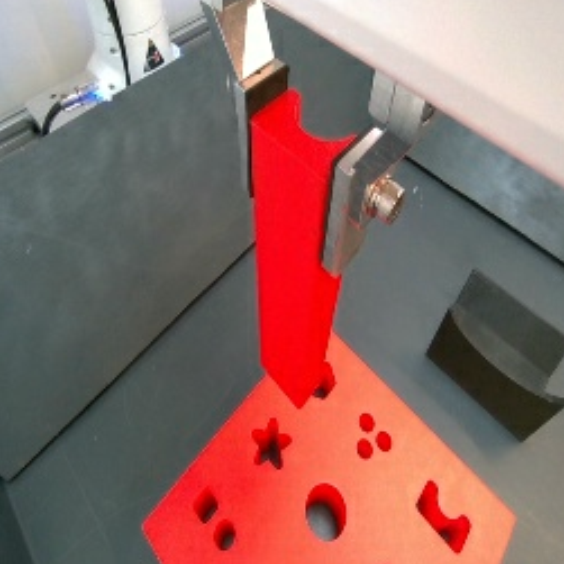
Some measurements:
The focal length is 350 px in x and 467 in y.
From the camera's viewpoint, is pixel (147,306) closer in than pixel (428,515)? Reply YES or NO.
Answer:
NO
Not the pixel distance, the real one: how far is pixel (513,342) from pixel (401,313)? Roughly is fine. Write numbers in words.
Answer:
thirteen centimetres
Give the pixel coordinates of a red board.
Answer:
(389,477)
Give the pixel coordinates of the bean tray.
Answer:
not visible
